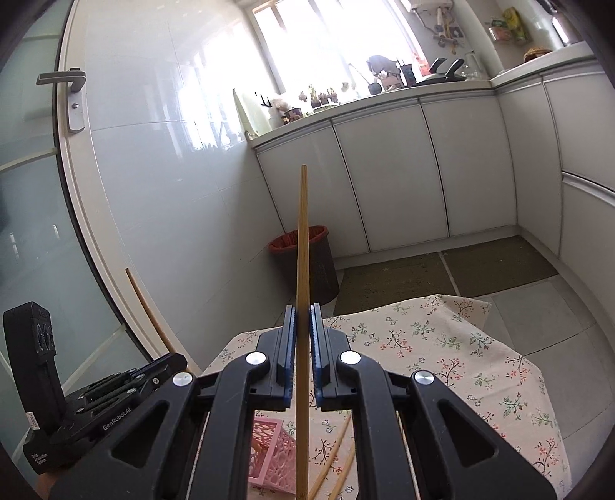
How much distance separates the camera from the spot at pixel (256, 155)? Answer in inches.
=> 42.3 inches
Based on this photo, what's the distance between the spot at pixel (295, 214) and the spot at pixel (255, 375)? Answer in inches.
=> 43.7 inches
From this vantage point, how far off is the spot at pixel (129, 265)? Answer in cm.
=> 36.2 centimeters
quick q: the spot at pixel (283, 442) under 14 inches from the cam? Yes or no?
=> yes
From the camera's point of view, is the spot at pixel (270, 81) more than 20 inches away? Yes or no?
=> yes
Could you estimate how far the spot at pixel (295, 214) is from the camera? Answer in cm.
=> 115.4 centimeters
